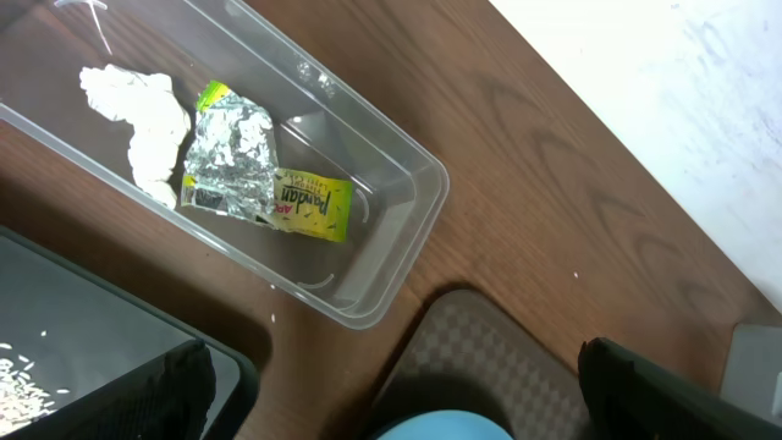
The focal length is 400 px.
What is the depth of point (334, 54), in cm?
37.8
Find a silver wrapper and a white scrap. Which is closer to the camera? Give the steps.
Silver wrapper: at (232, 154), depth ≈ 29.0 cm
White scrap: at (128, 95), depth ≈ 26.4 cm
Compare the depths: 26.4 < 29.0
Closer: white scrap
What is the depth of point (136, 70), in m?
0.30
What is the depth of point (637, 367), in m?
0.07
